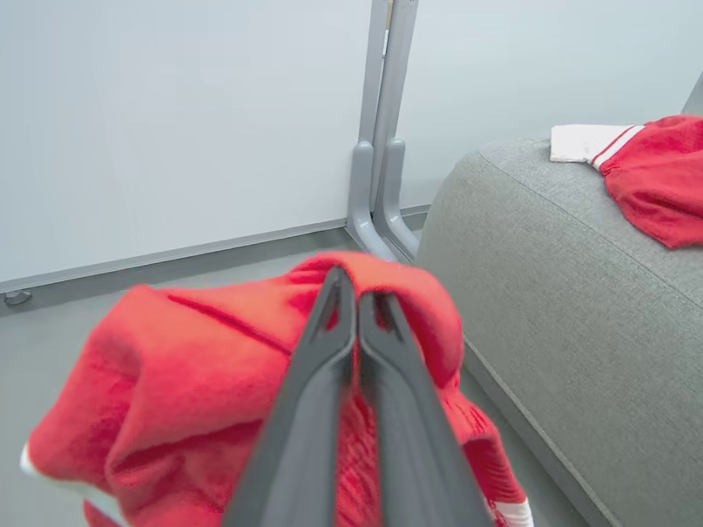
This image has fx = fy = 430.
Prompt: Estimate the true distance between the spot at pixel (682, 406) and the spot at pixel (696, 78).
a) 214.2 centimetres
b) 63.8 centimetres
c) 116.9 centimetres
Response: c)

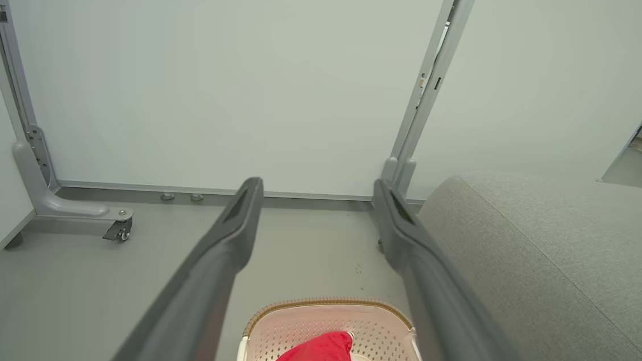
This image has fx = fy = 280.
Prompt: Estimate the true distance between the spot at pixel (78, 177) and the spot at pixel (376, 352).
a) 29.8 centimetres
b) 143.6 centimetres
c) 50.3 centimetres
d) 85.0 centimetres
Response: d)

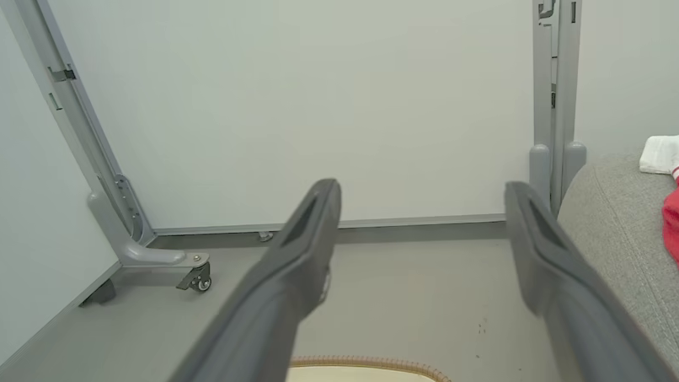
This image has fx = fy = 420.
Prompt: Estimate the true distance between the spot at pixel (330, 66) and the spot at pixel (318, 368).
a) 75.7 centimetres
b) 53.0 centimetres
Response: b)

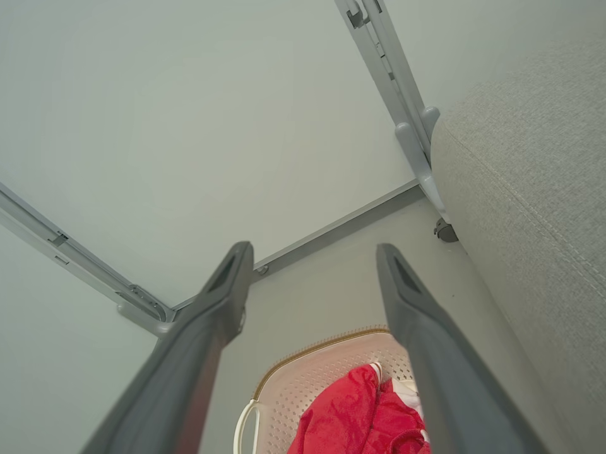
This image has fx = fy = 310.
Prompt: Estimate the true distance between the spot at pixel (189, 29) and the spot at pixel (440, 333).
a) 122.9 centimetres
b) 75.0 centimetres
Response: b)

